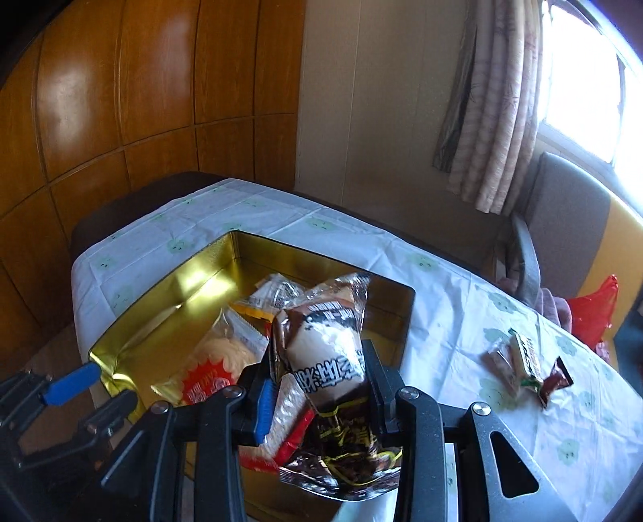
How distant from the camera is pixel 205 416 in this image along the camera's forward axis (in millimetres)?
60

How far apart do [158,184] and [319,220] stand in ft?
2.141

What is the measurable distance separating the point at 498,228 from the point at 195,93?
5.529 feet

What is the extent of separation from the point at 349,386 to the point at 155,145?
1.264 metres

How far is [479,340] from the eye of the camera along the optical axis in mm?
291

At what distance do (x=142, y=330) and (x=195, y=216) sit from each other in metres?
0.339

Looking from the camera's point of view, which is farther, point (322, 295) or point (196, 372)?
point (196, 372)

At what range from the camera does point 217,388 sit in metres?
0.169

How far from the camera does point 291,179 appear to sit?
175.8cm

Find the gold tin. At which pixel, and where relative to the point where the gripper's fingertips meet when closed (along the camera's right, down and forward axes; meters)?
[169,305], offset (-0.198, -0.003, 0.151)

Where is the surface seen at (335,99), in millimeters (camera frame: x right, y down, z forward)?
(100, -1126, 1233)

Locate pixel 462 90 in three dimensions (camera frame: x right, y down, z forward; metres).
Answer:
(0.650, -0.864, 0.730)

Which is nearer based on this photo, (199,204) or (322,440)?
(322,440)

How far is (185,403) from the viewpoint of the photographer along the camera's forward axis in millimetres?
166

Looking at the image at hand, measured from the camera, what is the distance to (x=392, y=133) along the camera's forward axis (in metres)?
1.162

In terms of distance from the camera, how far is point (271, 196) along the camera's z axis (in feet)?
1.927

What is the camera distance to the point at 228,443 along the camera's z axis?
5.1cm

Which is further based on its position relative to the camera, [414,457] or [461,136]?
[461,136]

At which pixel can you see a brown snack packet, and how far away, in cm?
(326,353), 8.6 cm
